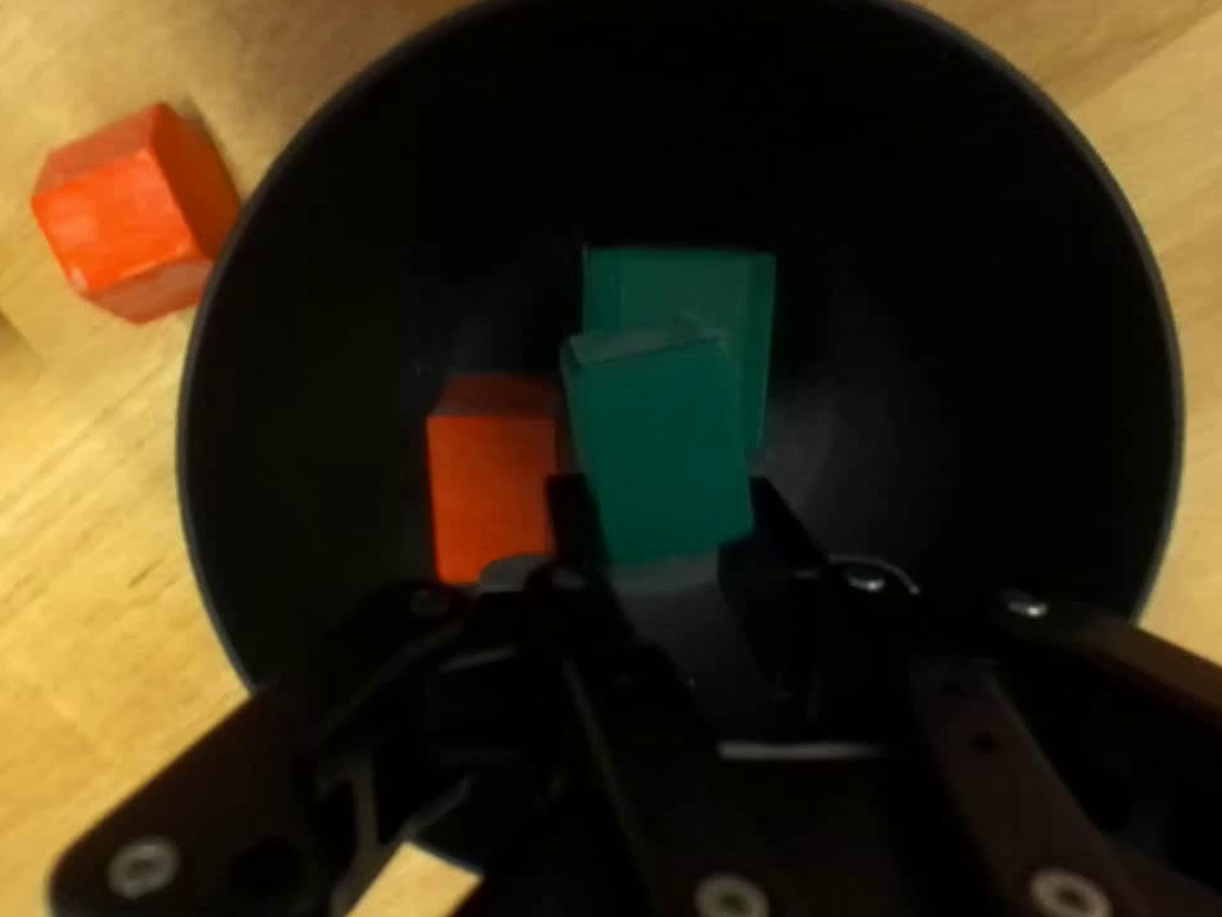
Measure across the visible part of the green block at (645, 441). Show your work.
True size: about 2.6 cm
Edges: (577, 453), (738, 426)
Size in pixels = sqrt((738 - 577)^2 + (453 - 426)^2) = 163 px
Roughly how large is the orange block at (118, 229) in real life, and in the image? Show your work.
True size: about 4.1 cm
Edges: (57, 258), (229, 178)
Size in pixels = sqrt((229 - 57)^2 + (258 - 178)^2) = 190 px
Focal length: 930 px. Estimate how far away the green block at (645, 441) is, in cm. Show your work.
Distance = focal length * true size / size in pixels = 930 * 2.6 / 163 = 14.8 cm
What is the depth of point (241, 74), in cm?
20.6
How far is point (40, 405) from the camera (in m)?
0.233
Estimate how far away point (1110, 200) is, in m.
0.141
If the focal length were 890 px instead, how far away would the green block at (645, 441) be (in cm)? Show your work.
Distance = focal length * true size / size in pixels = 890 * 2.6 / 163 = 14.2 cm
